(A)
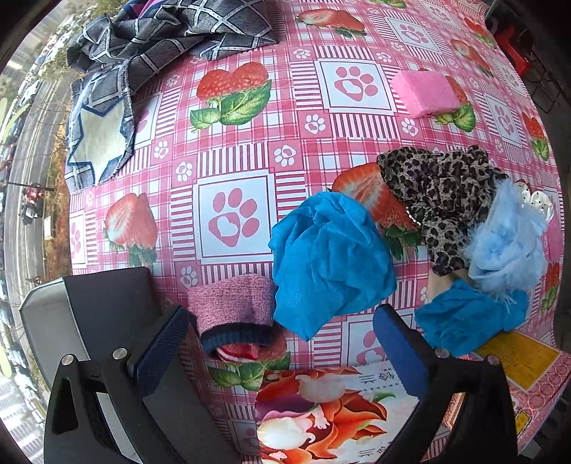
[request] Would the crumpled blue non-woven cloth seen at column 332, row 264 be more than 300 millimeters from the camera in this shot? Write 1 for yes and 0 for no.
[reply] 0
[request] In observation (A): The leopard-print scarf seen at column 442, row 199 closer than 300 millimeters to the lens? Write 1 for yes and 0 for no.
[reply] 1
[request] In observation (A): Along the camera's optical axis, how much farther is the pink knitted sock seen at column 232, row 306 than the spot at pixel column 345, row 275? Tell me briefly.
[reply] Estimated 27 millimeters.
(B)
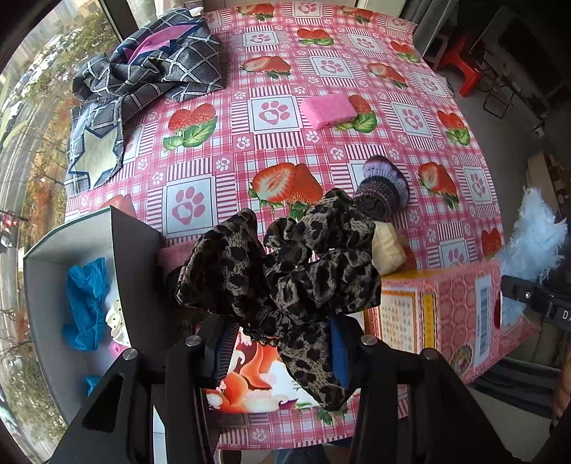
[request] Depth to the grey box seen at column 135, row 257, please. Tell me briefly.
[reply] Looks like 172 millimeters.
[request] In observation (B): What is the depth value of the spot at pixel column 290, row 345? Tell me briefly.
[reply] Estimated at 93 millimeters.
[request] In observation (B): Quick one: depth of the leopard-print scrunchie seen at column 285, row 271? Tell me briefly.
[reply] 93 millimeters or so.
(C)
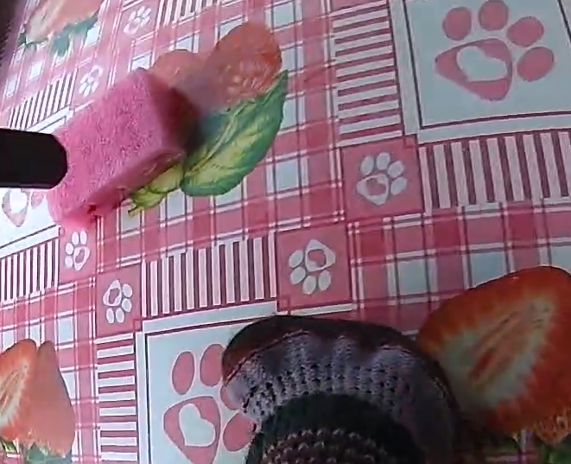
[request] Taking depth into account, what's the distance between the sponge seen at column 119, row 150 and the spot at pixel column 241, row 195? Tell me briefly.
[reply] It comes to 67 millimeters.
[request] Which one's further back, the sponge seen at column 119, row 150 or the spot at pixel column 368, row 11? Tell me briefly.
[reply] The sponge seen at column 119, row 150, I'd say.
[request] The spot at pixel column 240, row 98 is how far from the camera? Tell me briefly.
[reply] Its depth is about 215 millimeters.
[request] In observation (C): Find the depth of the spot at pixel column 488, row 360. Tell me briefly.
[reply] Looks like 154 millimeters.
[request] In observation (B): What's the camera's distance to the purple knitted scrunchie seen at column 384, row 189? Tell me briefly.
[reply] Approximately 204 millimeters.
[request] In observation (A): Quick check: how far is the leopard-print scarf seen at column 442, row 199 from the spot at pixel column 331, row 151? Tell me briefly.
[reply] 95 millimeters or so.
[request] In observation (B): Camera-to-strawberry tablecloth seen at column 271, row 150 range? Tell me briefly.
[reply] 261 millimeters from the camera.
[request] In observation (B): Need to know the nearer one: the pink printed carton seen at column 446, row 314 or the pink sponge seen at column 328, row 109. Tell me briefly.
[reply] The pink printed carton sits closer.
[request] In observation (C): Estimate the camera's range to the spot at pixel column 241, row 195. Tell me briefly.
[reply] 203 millimeters or so.
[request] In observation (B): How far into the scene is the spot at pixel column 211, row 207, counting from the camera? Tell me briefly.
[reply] Depth: 246 millimeters.
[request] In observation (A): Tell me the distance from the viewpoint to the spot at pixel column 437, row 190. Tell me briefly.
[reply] About 120 millimeters.
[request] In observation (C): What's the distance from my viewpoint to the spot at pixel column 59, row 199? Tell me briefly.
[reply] 234 millimeters or so.
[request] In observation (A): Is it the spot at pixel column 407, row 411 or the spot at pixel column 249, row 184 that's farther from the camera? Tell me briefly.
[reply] That would be the spot at pixel column 249, row 184.
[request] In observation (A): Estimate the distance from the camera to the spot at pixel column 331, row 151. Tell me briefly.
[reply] Roughly 166 millimeters from the viewpoint.
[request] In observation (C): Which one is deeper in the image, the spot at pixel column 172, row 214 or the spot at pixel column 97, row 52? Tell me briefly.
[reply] I'd go with the spot at pixel column 97, row 52.
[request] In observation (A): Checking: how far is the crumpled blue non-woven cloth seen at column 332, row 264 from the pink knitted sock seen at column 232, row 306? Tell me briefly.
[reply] The distance is about 75 millimeters.
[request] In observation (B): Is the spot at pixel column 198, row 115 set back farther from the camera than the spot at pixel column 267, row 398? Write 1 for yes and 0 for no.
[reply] 1
